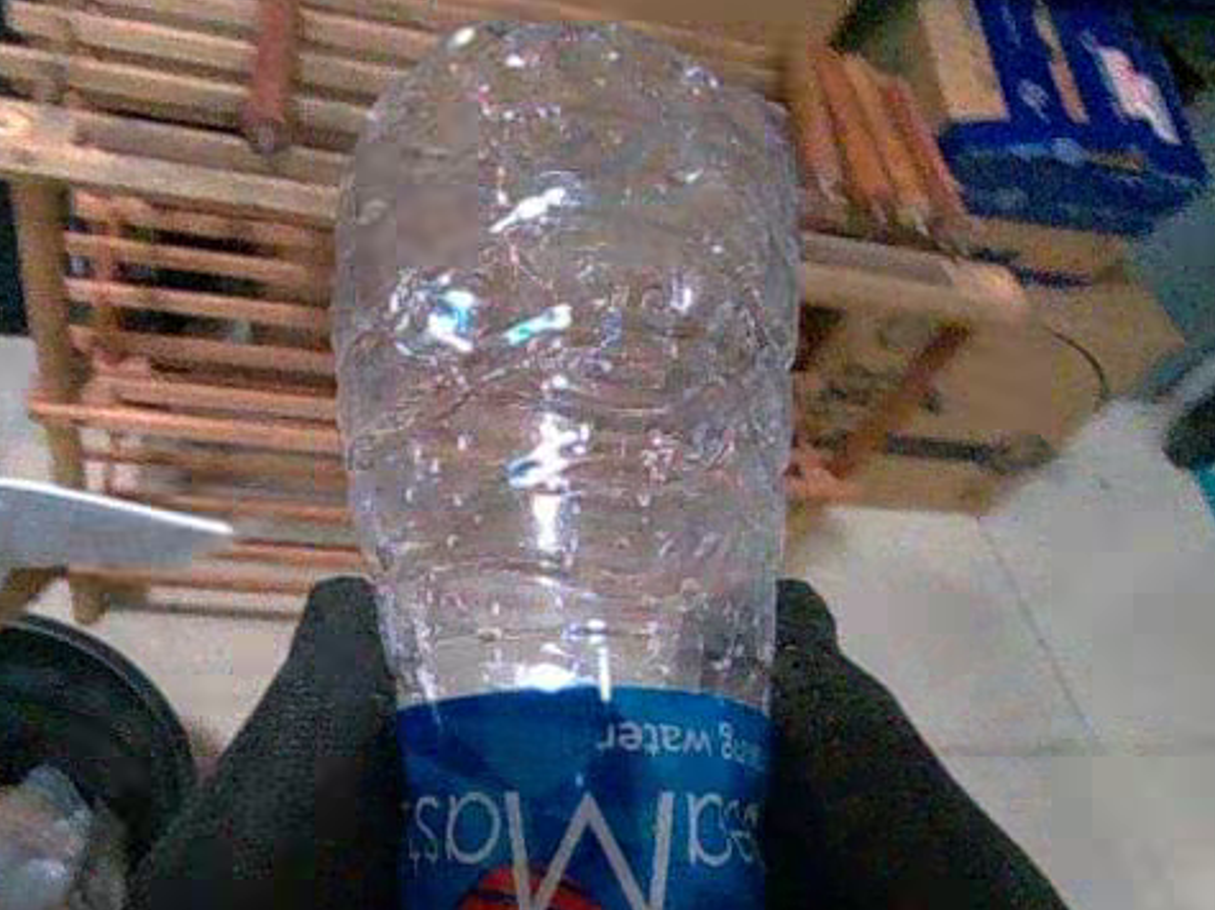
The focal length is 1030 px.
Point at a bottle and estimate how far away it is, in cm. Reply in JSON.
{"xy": [566, 231], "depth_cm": 8.3}
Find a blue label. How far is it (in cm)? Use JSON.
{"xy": [584, 865], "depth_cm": 6.6}
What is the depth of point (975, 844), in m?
0.063
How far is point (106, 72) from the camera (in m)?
0.545
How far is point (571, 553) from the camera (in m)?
0.074
